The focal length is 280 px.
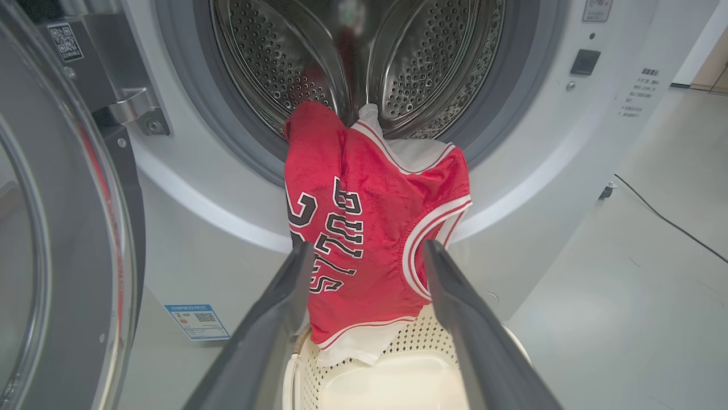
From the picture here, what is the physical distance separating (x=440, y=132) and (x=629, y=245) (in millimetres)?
722

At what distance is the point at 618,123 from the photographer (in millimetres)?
249

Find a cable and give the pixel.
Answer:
(666, 219)

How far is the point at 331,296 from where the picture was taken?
1.052ft

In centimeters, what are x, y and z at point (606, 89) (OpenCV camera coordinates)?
(21.4, -9.7, 23.6)

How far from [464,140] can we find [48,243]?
1.027 feet

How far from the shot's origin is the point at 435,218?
29.6cm

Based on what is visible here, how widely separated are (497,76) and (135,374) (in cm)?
62.1

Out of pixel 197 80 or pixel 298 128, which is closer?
pixel 197 80

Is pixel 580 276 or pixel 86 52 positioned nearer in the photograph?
pixel 86 52

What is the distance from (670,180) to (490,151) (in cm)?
121.3

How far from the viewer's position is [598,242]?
0.69m

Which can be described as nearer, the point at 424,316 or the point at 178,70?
the point at 178,70

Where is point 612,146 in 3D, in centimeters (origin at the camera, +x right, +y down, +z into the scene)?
(24.3, -5.2, 26.4)

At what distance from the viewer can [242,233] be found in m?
0.30

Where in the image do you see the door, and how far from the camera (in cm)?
[57, 238], 14.3 cm

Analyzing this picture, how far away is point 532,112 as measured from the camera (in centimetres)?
25.6

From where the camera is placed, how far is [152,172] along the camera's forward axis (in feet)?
0.82

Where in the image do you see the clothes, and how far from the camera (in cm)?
(364, 228), 28.5 cm

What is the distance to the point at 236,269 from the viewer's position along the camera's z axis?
1.086 feet
